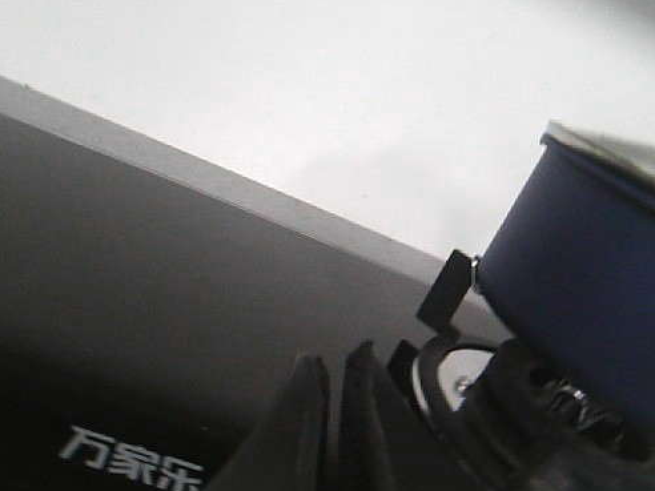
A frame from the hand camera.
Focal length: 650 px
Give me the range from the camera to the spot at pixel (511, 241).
Roughly 32.0 centimeters from the viewpoint.

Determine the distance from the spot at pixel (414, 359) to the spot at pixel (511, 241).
Somewhere around 9.7 centimeters.

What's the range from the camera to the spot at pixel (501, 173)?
I'd say 58.6 centimeters.

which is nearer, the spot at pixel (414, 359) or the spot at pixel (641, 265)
It looks like the spot at pixel (641, 265) is nearer.

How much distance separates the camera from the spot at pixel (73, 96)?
Roughly 52.3 centimeters.

